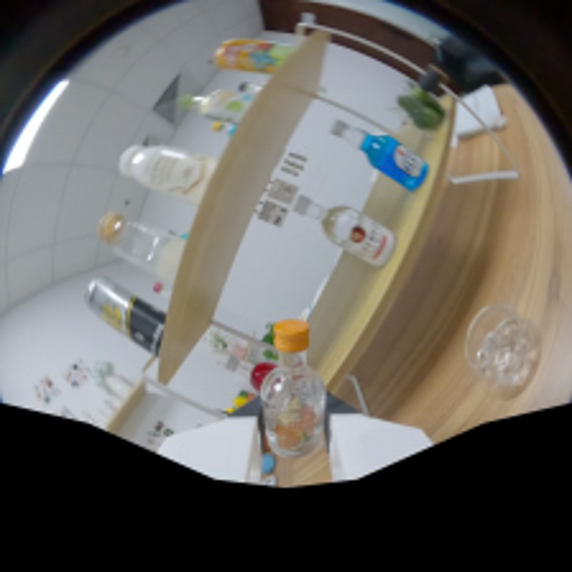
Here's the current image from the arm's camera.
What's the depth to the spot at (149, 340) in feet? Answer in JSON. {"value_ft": 0.7}
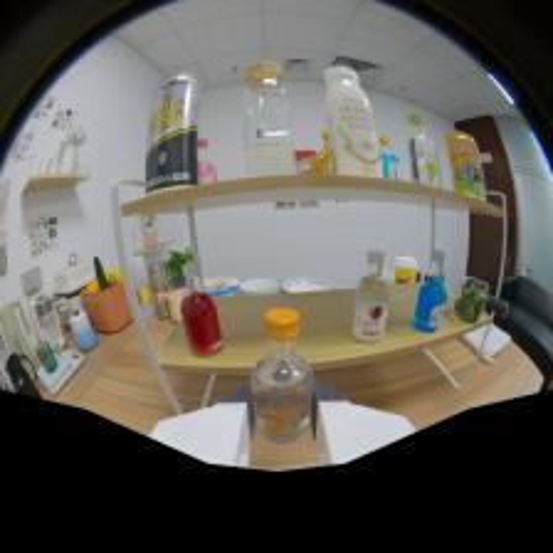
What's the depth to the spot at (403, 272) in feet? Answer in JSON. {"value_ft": 2.1}
